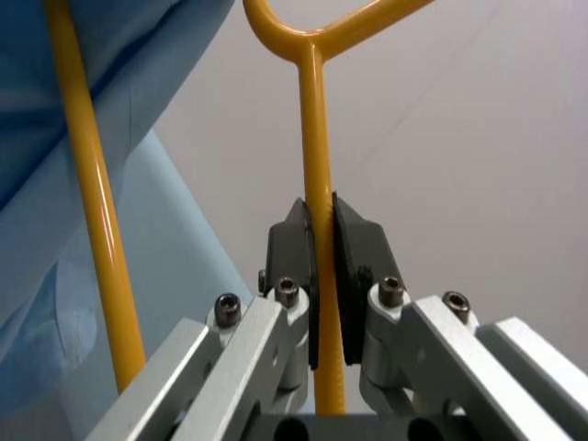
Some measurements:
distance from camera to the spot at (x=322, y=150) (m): 0.130
